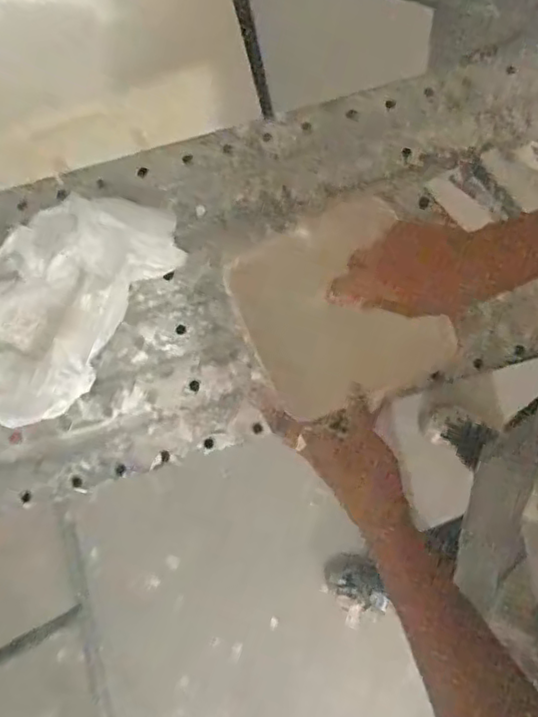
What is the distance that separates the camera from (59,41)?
2.922 ft

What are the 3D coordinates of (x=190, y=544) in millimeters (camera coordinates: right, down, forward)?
(-181, 442, 1562)

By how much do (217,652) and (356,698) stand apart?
1.154ft

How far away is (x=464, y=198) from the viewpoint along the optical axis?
720 mm

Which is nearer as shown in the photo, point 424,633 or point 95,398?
point 424,633

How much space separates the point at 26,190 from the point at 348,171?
0.392m

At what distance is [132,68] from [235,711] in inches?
50.64

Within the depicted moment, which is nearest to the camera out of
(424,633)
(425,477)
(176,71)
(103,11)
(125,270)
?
(424,633)

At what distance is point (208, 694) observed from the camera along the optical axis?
141.5cm

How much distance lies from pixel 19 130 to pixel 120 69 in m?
0.177

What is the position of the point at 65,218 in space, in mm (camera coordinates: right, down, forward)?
(-214, -151, 707)

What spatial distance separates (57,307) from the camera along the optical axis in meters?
0.725

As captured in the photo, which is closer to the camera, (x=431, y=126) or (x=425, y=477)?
(x=431, y=126)

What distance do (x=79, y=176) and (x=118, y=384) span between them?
10.17 inches

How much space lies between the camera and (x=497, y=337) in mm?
676

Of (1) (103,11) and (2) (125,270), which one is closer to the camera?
(2) (125,270)

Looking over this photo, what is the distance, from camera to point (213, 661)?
1448 millimetres

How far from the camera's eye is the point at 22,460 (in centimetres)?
74.0

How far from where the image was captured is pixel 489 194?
71.7 centimetres

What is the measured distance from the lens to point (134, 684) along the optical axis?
4.515ft

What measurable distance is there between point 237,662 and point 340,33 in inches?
50.84

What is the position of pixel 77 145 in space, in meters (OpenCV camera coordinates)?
(-0.295, -0.336, 1.034)

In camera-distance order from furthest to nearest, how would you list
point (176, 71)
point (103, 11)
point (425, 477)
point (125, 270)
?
point (425, 477) > point (176, 71) > point (103, 11) > point (125, 270)
